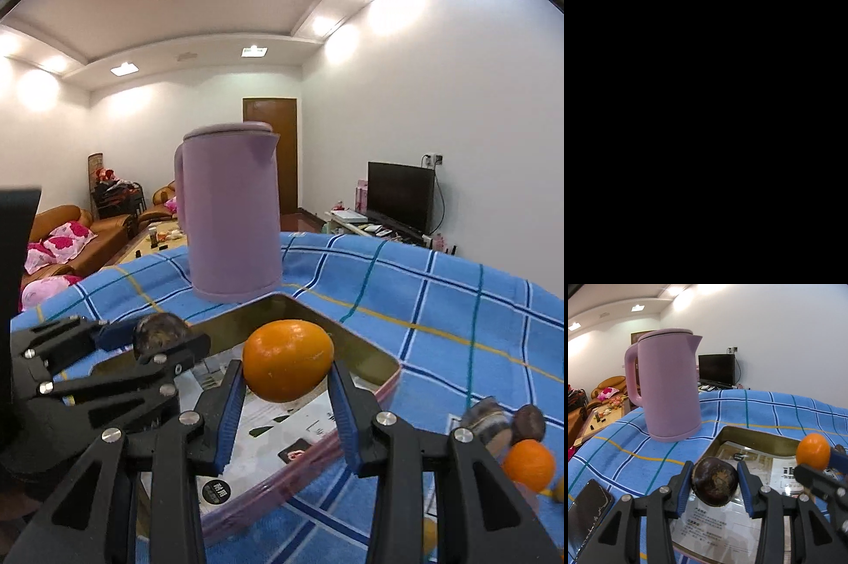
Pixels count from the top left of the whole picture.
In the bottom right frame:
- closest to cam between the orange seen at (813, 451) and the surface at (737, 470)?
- Looks like the orange seen at (813, 451).
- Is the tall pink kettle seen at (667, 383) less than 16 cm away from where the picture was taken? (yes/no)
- No.
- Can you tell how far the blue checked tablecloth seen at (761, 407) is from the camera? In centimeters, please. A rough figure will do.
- The depth is 34 cm.
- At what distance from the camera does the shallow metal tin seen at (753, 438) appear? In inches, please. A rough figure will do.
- About 9 in.
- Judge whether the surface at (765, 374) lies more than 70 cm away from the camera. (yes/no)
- Yes.
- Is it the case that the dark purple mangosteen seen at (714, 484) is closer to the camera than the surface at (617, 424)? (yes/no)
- Yes.
